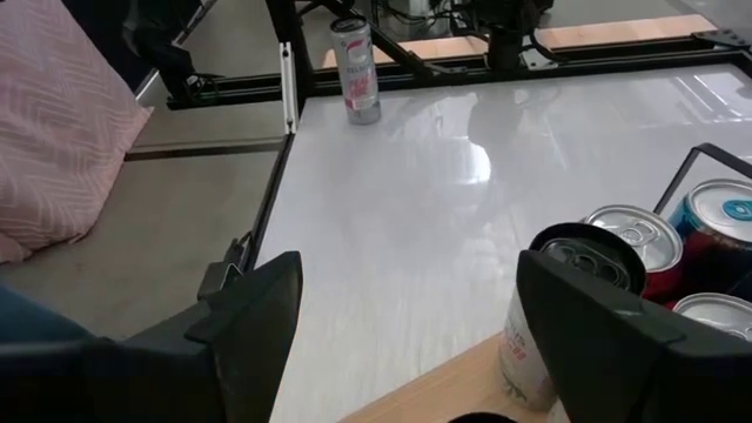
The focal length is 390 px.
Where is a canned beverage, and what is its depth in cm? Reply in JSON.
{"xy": [350, 29], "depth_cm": 54.1}
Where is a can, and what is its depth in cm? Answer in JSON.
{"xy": [636, 223], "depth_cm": 24.8}
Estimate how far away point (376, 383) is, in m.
0.363
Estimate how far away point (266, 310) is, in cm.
7.8
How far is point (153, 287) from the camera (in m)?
1.529
